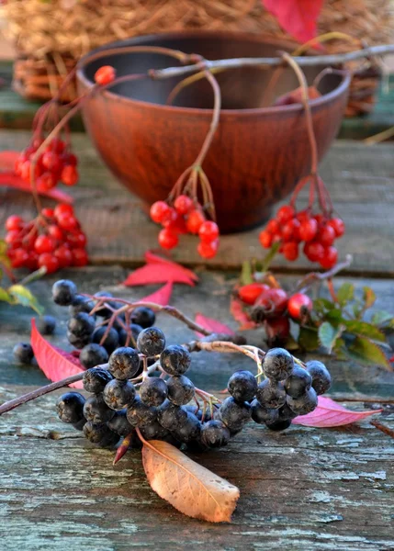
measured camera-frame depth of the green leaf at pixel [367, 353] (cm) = 47
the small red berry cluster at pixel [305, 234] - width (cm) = 3
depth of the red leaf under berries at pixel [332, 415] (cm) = 43
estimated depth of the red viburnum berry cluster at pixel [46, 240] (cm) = 53
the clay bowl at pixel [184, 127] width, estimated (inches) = 5
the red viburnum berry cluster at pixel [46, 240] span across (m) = 0.04
